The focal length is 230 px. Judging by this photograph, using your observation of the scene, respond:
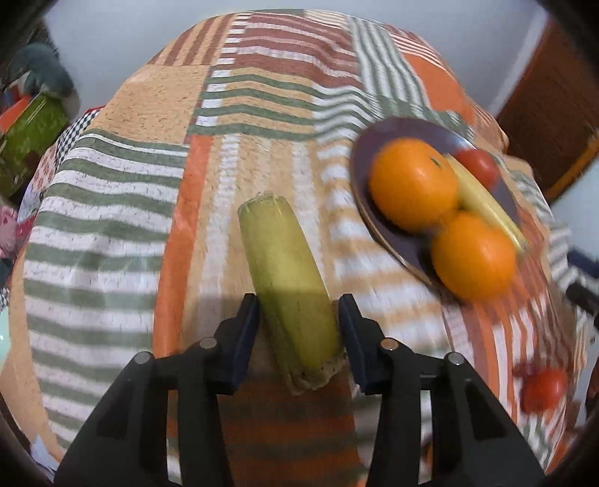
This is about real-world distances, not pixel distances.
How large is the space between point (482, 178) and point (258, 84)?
0.239 meters

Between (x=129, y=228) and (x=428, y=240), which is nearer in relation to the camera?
(x=129, y=228)

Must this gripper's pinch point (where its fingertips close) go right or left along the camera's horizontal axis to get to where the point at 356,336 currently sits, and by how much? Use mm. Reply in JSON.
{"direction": "right", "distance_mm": 22}

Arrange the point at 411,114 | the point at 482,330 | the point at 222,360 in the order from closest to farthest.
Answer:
1. the point at 222,360
2. the point at 482,330
3. the point at 411,114

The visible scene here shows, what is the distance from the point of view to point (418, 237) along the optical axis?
0.152m

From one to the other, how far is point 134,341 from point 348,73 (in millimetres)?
368

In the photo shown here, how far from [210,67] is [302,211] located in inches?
8.19

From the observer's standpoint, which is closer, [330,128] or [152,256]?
[152,256]

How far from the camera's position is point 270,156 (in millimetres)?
188

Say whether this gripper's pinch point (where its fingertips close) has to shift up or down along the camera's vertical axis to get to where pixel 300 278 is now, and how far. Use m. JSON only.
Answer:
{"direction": "up", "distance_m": 0.018}

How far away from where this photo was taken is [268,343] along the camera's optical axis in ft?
0.388

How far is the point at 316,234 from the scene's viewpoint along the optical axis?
157 millimetres

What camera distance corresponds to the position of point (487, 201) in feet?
0.439

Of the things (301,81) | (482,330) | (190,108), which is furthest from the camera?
(301,81)

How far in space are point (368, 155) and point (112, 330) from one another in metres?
0.226

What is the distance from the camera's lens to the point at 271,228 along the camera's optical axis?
0.119 m

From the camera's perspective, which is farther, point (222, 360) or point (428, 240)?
point (428, 240)

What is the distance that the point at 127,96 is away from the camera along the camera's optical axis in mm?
148

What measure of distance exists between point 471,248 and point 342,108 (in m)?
0.191

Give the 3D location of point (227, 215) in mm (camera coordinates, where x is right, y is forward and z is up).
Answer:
(-53, 160, 19)

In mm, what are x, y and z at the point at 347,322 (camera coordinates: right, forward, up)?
(20, 91, -34)

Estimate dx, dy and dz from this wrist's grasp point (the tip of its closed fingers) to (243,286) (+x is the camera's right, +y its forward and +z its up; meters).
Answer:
(-0.034, 0.003, 0.008)

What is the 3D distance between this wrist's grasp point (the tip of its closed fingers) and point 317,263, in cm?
3.0

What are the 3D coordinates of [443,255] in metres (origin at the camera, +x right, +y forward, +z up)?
(0.085, 0.118, -0.008)

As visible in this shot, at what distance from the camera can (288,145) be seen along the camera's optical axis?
197mm

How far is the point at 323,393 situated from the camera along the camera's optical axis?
10.7cm

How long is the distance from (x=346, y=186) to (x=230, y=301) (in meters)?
0.111
